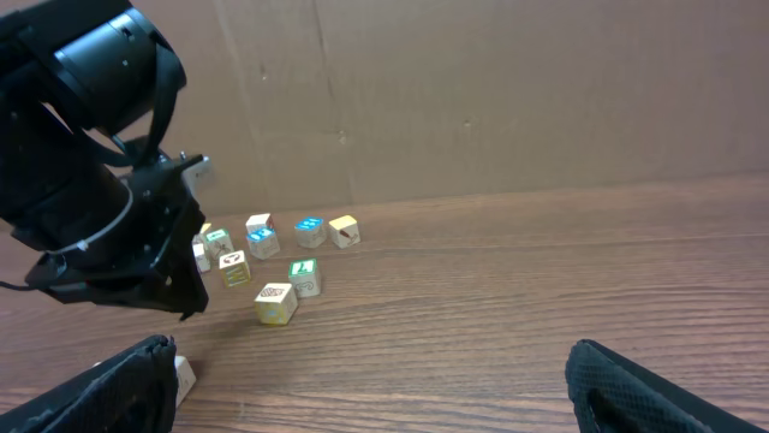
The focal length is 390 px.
Is the tan cube @ (276,302) found on the right side of the jaws from the camera's view? No.
In the approach direction, what's the distance between the fingertips and the tan cube @ (276,302)? Around 245 millimeters to go.
